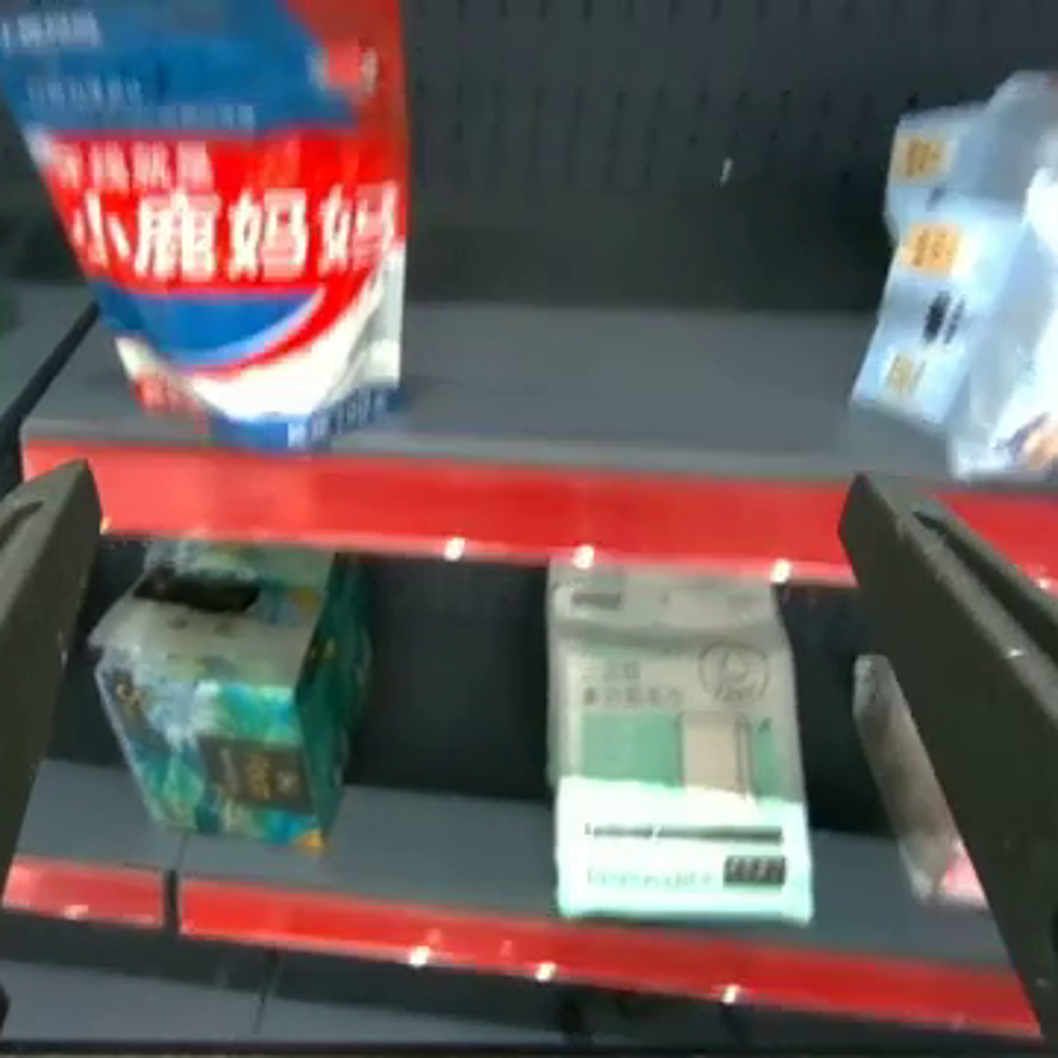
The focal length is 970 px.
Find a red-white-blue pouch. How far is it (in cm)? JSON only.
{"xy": [207, 107], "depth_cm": 35.3}
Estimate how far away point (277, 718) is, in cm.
61.4
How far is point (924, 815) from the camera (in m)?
0.711
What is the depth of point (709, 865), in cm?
66.8
